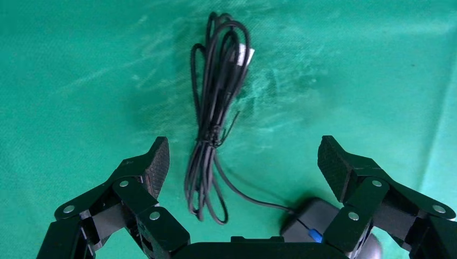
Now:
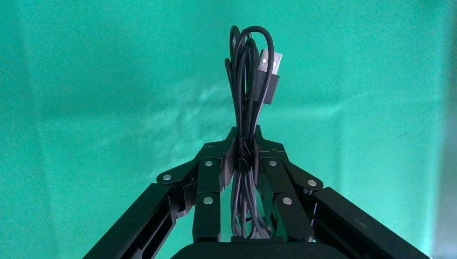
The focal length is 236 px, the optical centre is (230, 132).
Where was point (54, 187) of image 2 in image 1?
[7, 138]
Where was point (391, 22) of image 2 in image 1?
out of view
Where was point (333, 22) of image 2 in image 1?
out of view
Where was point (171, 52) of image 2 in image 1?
out of view
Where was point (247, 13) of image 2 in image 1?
out of view
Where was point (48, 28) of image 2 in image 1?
out of view
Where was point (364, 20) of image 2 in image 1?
out of view
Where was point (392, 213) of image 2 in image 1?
out of view
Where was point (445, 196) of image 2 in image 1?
out of view
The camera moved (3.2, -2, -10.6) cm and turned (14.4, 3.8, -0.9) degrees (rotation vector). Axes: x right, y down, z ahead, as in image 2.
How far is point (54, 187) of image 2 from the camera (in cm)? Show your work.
Match in image 1: (7, 138)
Lens distortion: small
With the camera's turn undone = (7, 138) rotated by (-14.4, -3.8, 0.9) degrees = (-35, 198)
Disparity in x = -35 - 54 = -89 px
Pixels from centre = -35 - 230 = -265 px
Depth = (focal length · move right - pixels from centre · move ahead) / disparity = (236 · 3.2 - (-265) · (-10.6)) / (-89) = (755.2 - 2809) / (-89) = -2053.8 / (-89) = 23.1 cm
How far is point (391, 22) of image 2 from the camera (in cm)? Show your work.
Match in image 1: out of view, so can't triangulate
Estimated depth ≈ 26.3 cm
